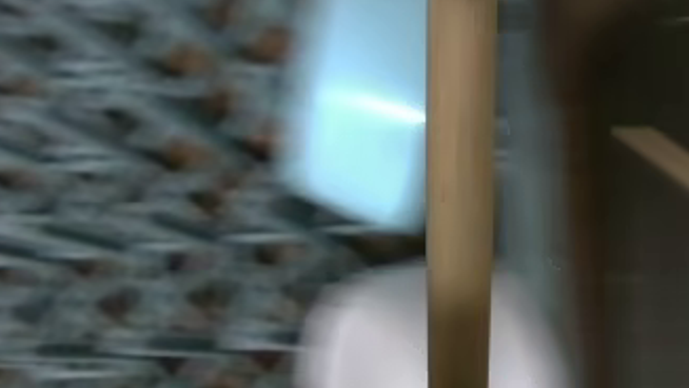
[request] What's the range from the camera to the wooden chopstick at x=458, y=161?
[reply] About 7.6 cm
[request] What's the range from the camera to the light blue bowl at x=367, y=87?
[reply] About 23.1 cm
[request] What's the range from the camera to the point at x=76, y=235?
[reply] About 39.5 cm
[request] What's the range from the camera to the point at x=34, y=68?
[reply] About 43.3 cm
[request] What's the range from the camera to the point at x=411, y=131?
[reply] About 23.0 cm
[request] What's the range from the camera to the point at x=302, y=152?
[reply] About 24.8 cm
